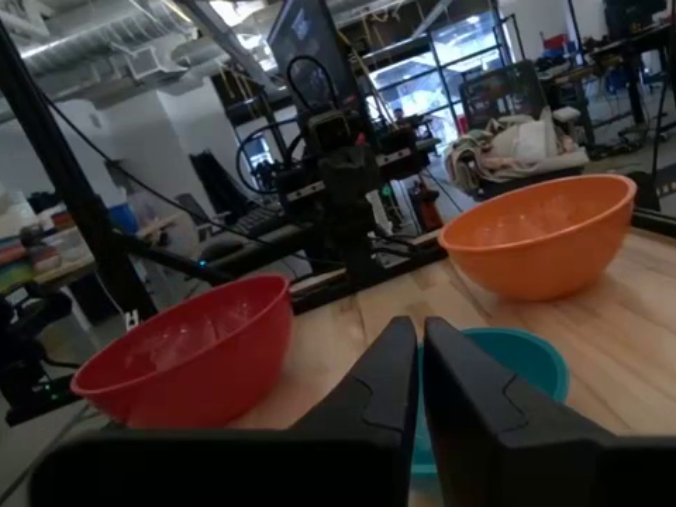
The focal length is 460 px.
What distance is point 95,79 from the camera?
4.54m

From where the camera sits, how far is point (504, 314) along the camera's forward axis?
0.49m

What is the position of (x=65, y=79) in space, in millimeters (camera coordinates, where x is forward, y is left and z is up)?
(4517, 2567, 1647)

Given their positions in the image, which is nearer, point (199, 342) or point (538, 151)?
point (199, 342)

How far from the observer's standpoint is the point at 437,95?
16.921 ft

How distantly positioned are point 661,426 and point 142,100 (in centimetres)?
549.7

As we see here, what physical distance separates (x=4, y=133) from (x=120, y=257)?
436.6 cm

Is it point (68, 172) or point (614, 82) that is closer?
point (68, 172)

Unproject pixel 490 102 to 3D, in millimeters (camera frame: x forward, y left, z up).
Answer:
(2689, -924, 912)

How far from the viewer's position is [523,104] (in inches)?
99.76

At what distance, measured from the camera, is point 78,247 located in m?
2.31

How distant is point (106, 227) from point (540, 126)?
2.10m

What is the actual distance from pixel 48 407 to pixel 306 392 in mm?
546

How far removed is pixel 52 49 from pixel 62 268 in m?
2.76

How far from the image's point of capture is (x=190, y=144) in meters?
5.17

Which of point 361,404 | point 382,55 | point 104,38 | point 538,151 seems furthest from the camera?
point 382,55

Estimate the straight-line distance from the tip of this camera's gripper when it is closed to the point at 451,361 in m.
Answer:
0.03

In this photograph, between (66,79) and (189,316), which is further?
(66,79)

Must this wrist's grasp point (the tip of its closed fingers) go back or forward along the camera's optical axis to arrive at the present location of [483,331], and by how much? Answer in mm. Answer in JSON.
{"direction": "forward", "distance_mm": 253}

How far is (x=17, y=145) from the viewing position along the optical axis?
419.2 cm

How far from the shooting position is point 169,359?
57.4cm

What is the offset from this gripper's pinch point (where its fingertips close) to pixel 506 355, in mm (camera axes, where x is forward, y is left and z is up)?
(237, -112, -60)

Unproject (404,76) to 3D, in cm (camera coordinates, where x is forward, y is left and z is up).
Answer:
(511.6, -76.5, 199.3)

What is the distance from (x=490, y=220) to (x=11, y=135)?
4790mm

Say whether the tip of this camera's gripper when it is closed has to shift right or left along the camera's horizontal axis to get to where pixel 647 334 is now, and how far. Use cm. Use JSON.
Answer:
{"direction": "right", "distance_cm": 24.5}

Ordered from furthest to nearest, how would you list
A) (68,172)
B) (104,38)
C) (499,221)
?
(104,38) > (68,172) > (499,221)

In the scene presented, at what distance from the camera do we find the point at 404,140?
60.4 cm
